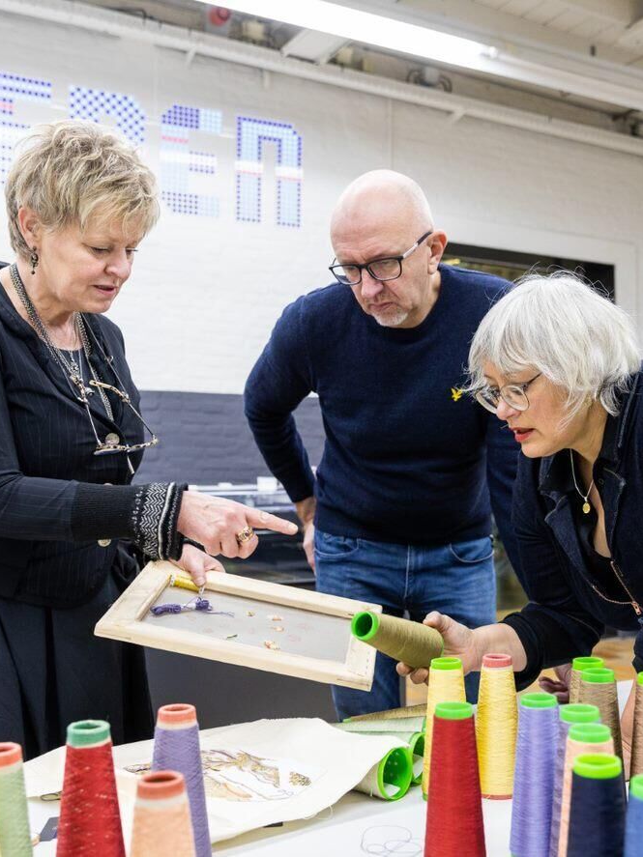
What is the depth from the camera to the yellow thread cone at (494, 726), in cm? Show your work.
Edge pixels: (496, 653), (496, 799)
Actual span parallel to the image plane ≈ 19.1 cm
Span in the image = 799 − 653 = 146 px
Focal length ≈ 920 px
Distance = focal length × actual span ÷ span in the image = 920 × 19.1 ÷ 146 = 120.4 cm
